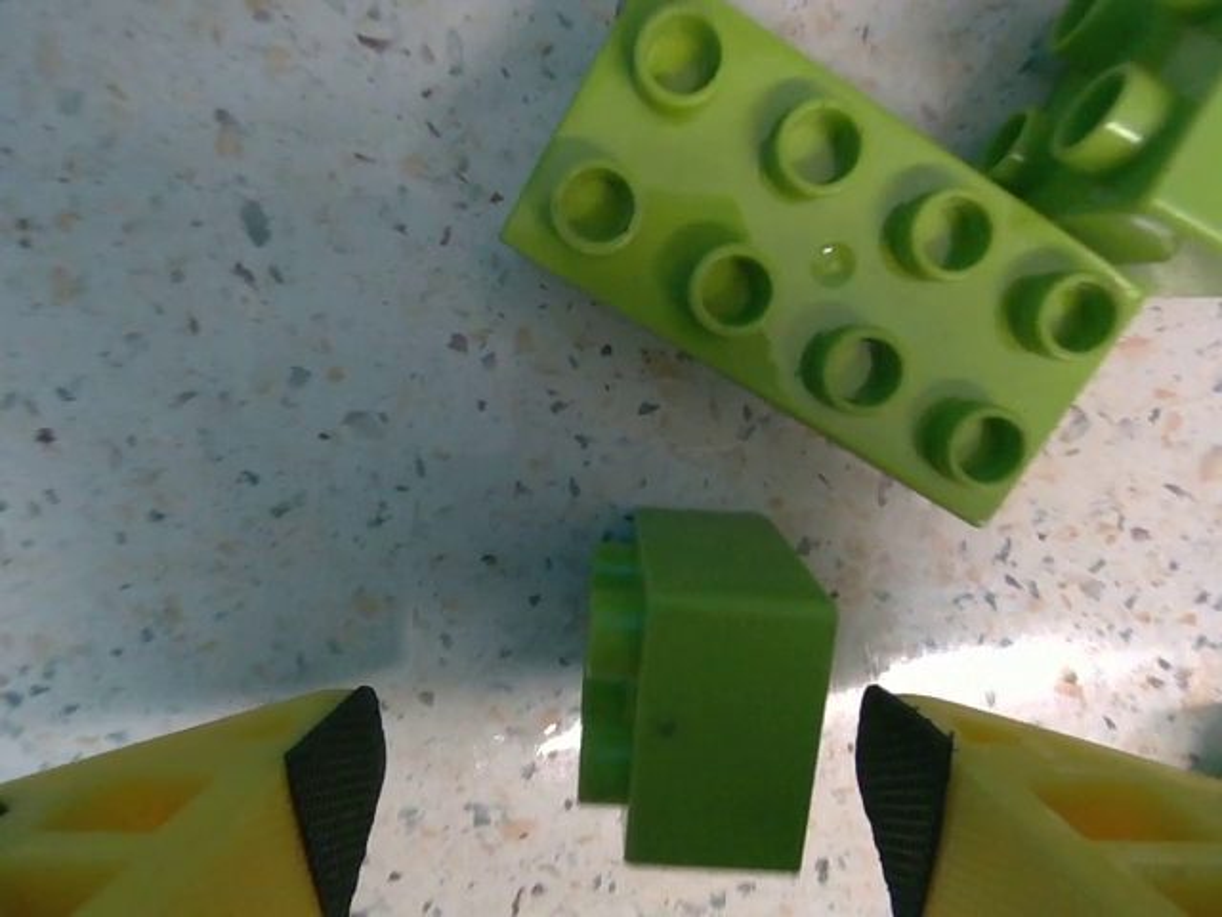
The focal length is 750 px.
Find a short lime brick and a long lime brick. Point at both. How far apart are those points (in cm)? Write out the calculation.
Short lime brick: at (707, 717), depth: about 7.5 cm
Long lime brick: at (831, 268), depth: about 7.6 cm
Difference in the image plane: about 4.7 cm
Depth difference = 7.6 - 7.5 = 0.1 cm
Straight-line distance = sqrt(difference in the image plane^2 + depth difference^2) = sqrt(4.7^2 + 0.1^2) = 4.7 cm
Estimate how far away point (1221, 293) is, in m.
0.075
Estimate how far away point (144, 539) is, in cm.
10.2
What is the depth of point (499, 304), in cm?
9.6
